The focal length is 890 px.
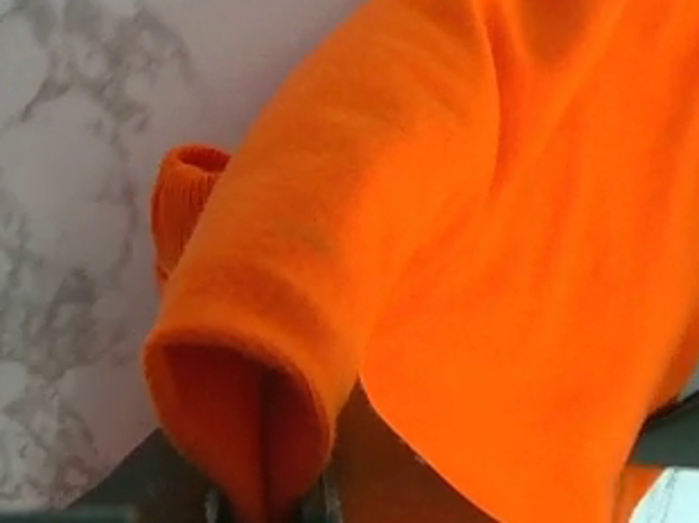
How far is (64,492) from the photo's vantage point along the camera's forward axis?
16.3 centimetres

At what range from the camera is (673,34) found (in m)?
0.242

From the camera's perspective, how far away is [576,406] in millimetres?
250

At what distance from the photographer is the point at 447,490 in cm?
8.4

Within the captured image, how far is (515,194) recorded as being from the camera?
209mm

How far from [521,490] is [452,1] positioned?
0.136 metres

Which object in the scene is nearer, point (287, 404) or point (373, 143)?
point (287, 404)

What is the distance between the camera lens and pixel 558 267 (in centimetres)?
23.3

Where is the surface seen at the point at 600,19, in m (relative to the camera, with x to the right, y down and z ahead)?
(0.053, -0.051, 0.189)

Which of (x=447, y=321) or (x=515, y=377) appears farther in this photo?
(x=515, y=377)

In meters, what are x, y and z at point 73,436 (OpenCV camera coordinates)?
(-0.051, 0.032, 0.161)

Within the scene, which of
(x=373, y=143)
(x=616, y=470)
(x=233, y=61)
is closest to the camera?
(x=373, y=143)

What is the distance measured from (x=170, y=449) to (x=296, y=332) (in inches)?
0.73

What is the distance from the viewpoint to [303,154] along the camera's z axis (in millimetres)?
119

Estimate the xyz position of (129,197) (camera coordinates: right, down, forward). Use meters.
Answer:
(-0.039, -0.011, 0.155)

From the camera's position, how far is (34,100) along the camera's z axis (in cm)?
13.8

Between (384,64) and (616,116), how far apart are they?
114mm

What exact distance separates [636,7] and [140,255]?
0.478 ft

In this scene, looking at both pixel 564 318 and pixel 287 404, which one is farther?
pixel 564 318

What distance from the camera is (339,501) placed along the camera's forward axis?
3.15 inches

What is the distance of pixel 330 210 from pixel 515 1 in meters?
0.088

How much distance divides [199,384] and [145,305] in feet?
0.233

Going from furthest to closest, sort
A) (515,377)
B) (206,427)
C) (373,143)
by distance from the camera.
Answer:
(515,377), (373,143), (206,427)
